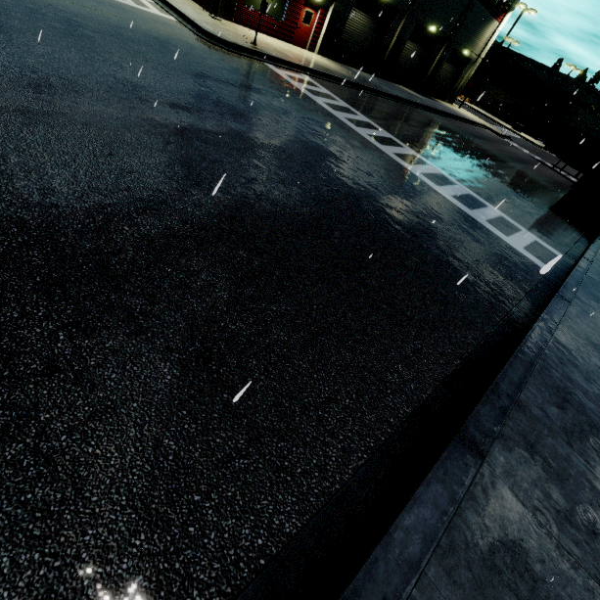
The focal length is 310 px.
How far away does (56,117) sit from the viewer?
4.98 m

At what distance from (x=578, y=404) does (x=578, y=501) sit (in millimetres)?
1750

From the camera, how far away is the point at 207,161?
5.90m

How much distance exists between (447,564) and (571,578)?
4.22 ft

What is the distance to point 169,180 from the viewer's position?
5.00 m

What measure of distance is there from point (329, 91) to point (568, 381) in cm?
1604

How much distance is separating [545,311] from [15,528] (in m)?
8.10

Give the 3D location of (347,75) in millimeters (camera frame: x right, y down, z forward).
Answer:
(3116, -14734, 20313)

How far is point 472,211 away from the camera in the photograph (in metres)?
10.4

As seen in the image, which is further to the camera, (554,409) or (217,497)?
(554,409)

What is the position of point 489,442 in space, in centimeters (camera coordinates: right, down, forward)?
(204, 153, 344)

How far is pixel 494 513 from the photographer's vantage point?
2923mm

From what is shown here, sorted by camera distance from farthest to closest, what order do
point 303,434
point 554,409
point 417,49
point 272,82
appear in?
point 417,49
point 272,82
point 554,409
point 303,434

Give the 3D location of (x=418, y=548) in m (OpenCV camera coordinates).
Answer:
(0.90, 1.89, 2.44)

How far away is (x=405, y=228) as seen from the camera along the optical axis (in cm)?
733

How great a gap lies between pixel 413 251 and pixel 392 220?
1.09 meters

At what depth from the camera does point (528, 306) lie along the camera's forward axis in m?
6.76

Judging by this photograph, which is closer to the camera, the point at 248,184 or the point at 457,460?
the point at 457,460

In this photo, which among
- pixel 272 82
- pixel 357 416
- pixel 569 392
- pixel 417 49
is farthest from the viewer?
pixel 417 49

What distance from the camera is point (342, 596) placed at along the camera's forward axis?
207cm

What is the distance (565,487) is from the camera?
3.46 metres

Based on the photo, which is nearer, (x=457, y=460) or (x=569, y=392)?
(x=457, y=460)

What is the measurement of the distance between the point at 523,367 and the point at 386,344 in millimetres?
2166
